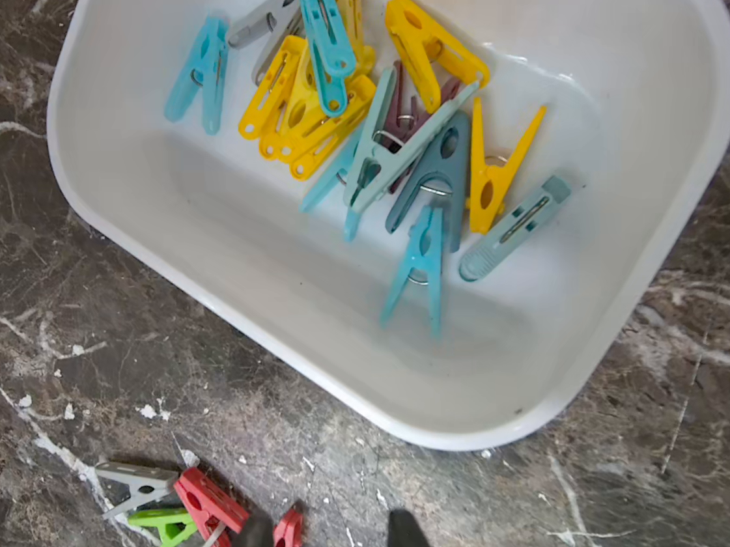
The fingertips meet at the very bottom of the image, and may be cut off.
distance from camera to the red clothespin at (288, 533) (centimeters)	23
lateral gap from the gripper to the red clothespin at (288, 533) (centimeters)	left by 2
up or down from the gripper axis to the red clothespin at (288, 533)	down
